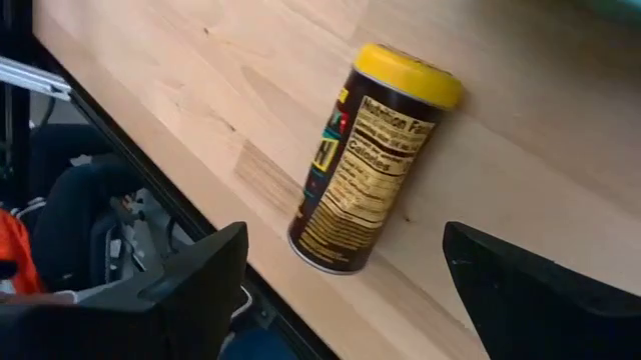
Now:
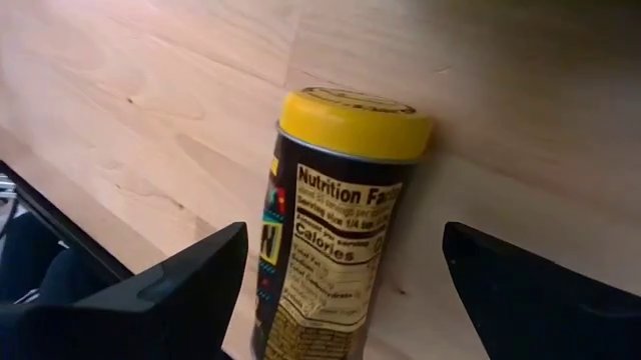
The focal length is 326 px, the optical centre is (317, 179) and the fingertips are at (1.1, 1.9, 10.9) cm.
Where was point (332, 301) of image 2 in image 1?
[365, 199]
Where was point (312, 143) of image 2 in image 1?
[381, 80]
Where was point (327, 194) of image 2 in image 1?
[381, 119]
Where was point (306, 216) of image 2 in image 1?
[360, 135]
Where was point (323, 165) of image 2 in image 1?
[384, 98]
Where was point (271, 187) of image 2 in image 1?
[337, 112]
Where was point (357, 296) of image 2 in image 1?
[382, 201]
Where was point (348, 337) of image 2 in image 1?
[367, 232]
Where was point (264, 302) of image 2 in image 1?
[309, 199]
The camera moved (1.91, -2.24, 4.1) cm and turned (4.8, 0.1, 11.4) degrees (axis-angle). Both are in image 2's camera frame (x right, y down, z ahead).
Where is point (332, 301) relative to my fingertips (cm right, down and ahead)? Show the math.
Match in image 1: (365, 199)
Lens distortion: small
Corrected for the turn = (365, 199) rotated by (-4.8, -0.1, -11.4) degrees = (371, 216)
Shift in y = 216 − 301 = -85 px
Pixels from centre = 216 − 179 = 37 px
Depth = (focal length × move down − pixels from centre × move ahead) ÷ shift = (326 × (-2.24) − 37 × 4.1) ÷ (-85) = (-730.24 − 151.7) ÷ (-85) = -881.94 ÷ (-85) = 10.4 cm
Right of the camera = (x − centre x) × depth ÷ focal length = (332 − 317) × 10.4 ÷ 326 = 0.5 cm
Down from the camera = (y − centre y) × depth ÷ focal length = (301 − 179) × 10.4 ÷ 326 = 3.9 cm
From the fingertips = (right, down, depth) − fingertips = (0.5, 3.9, 10.4) − (1.1, 1.9, 10.9) = (-0.6, 2.0, -0.5) cm
Would the fingertips close on that exact spot? maybe
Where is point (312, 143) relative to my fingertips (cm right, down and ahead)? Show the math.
Match in image 1: (381, 80)
Lens distortion: small
Corrected for the turn = (381, 80) rotated by (-4.8, -0.1, -11.4) degrees = (361, 99)
Shift in x = 361 − 312 = 49 px
Pixels from centre = 361 − 317 = 44 px
Depth = (focal length × move right − pixels from centre × move ahead) ÷ shift = (326 × 1.91 − 44 × 4.1) ÷ 49 = (622.66 − 180.4) ÷ 49 = 442.26 ÷ 49 = 9.0 cm
Right of the camera = (x − centre x) × depth ÷ focal length = (312 − 317) × 9.0 ÷ 326 = -0.1 cm
Down from the camera = (y − centre y) × depth ÷ focal length = (143 − 179) × 9.0 ÷ 326 = -1.0 cm
From the fingertips = (right, down, depth) − fingertips = (-0.1, -1.0, 9.0) − (1.1, 1.9, 10.9) = (-1.2, -2.9, -1.9) cm
Would the fingertips close on that exact spot? no
